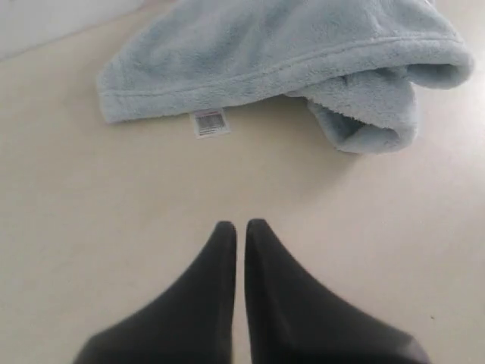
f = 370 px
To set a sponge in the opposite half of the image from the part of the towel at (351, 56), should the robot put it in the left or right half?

left

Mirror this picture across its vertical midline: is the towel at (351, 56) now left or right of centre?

left

